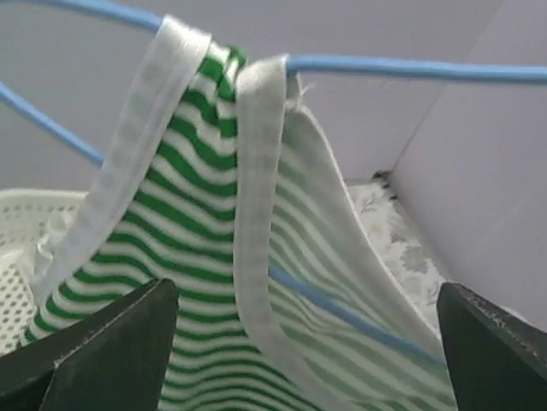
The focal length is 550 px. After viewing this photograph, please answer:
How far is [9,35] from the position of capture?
577 mm

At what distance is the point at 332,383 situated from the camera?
188mm

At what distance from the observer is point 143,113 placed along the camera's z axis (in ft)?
0.47

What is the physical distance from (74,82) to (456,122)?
611mm

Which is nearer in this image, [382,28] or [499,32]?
[382,28]

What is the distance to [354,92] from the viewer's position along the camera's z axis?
861 millimetres

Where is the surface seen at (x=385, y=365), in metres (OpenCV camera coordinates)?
(0.038, 0.055, 0.181)

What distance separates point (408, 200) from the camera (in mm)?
1040

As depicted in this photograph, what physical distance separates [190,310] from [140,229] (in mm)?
32

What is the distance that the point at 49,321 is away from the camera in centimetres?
17.9

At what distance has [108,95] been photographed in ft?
2.23

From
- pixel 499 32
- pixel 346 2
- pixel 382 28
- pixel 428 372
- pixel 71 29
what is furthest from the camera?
pixel 499 32

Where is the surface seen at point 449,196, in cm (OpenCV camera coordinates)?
(31.4, -1.6, 95.4)

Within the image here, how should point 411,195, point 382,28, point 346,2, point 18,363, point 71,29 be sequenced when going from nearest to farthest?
point 18,363 → point 71,29 → point 346,2 → point 382,28 → point 411,195

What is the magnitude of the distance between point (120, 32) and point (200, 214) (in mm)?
529

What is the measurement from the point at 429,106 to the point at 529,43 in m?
0.21

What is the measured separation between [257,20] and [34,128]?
0.982ft

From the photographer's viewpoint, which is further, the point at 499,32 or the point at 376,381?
the point at 499,32

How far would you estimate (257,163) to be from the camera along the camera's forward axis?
143mm

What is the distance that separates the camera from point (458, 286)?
0.435 ft

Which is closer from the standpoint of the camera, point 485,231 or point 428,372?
point 428,372

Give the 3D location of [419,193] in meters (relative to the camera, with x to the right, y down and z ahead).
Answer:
(0.277, -0.022, 1.012)
